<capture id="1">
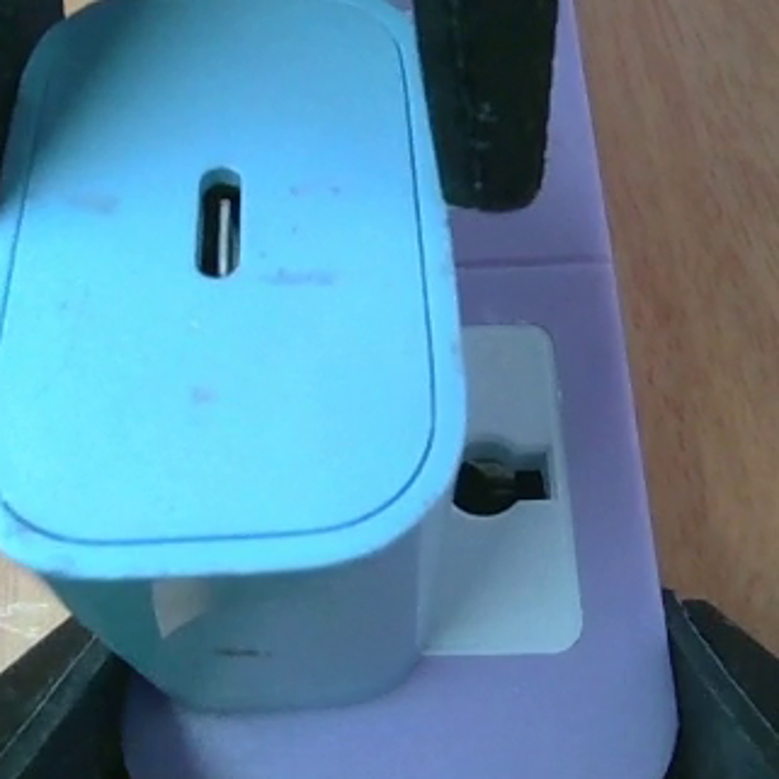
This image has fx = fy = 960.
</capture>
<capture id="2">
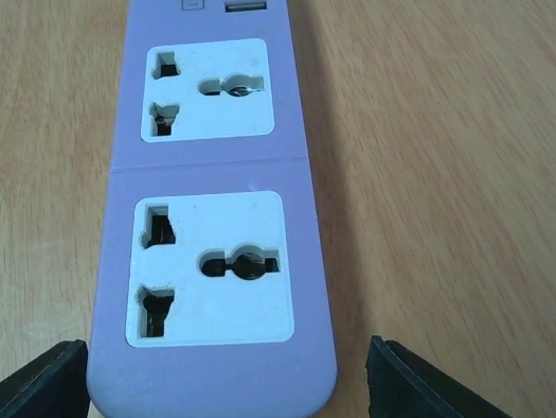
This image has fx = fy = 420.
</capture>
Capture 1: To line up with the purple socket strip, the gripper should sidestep right.
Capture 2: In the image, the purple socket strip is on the left.
